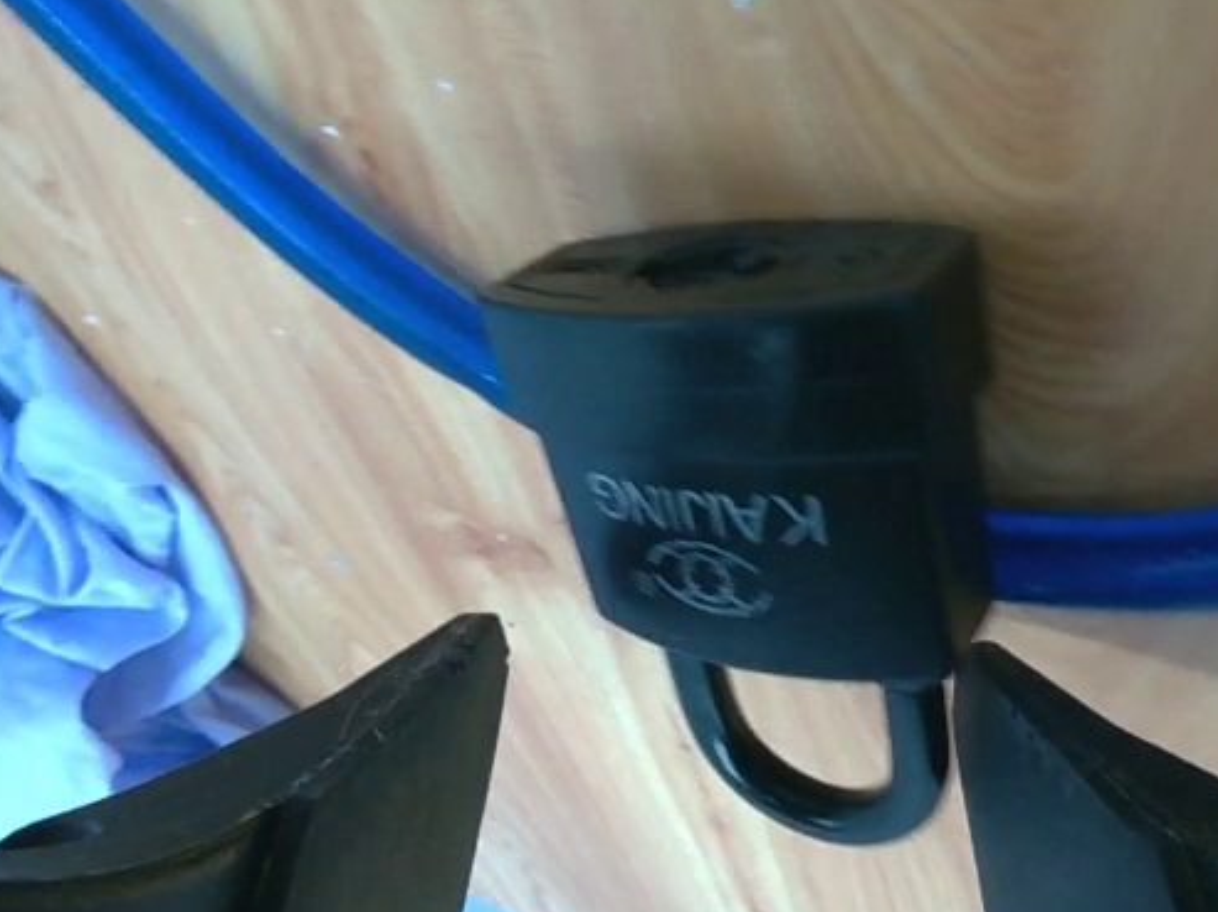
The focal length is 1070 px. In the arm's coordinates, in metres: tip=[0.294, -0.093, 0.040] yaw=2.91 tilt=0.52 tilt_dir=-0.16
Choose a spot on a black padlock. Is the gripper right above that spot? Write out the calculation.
Black padlock: at (747, 367)
Where the gripper would land: (727, 645)
Offset right in the image: about 0.002 m
Offset up in the image: about 0.054 m
Image right, in the arm's axes = (cos(yaw), sin(yaw)) = (cos(2.91), sin(2.91)) = (-0.973, 0.230)
Image up, in the arm's axes = (-sin(yaw), cos(yaw)) = (-0.230, -0.973)
Move = offset right * image right + offset up * image up = 0.002 * (-0.973, 0.230) + 0.054 * (-0.230, -0.973) = (-0.014, -0.052) m
Goal = tip + move = (0.294, -0.093) + (-0.014, -0.052) = (0.280, -0.145) m
Length of the move = sqrt((-0.014)^2 + (-0.052)^2) = 0.054 m
Lined up (within 0.02 m)? 0.054 >= 0.02, so no
